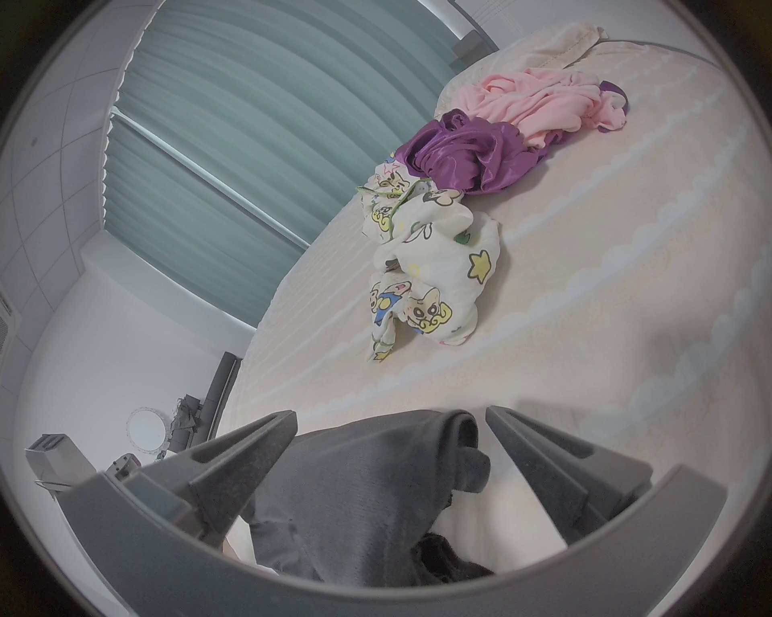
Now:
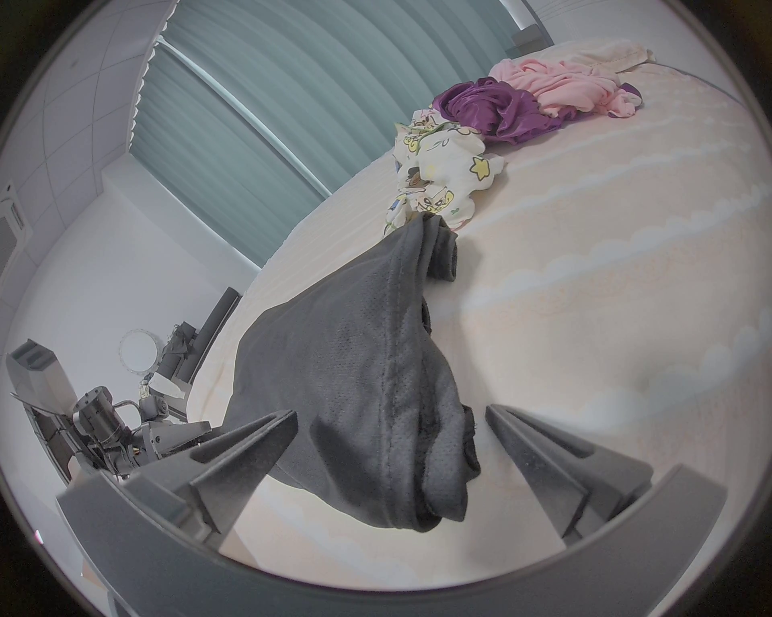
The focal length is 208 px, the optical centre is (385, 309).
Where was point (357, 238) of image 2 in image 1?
[343, 327]
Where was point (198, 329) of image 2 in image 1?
[202, 400]
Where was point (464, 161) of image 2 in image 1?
[458, 263]
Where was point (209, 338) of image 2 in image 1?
[215, 406]
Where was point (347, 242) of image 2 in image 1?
[333, 331]
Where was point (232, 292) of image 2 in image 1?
[230, 356]
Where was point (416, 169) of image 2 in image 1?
[395, 261]
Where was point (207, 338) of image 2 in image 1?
[213, 407]
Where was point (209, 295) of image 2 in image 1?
[207, 363]
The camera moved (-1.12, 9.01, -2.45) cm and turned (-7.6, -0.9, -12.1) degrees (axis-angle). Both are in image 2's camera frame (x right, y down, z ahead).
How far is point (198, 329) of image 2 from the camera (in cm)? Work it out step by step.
Same point in image 1: (202, 400)
Lens distortion: too large to triangulate
Depth by eye ≈ 182.9 cm
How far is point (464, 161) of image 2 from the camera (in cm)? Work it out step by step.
Same point in image 1: (458, 263)
Lens distortion: too large to triangulate
Depth by eye ≈ 14.7 cm
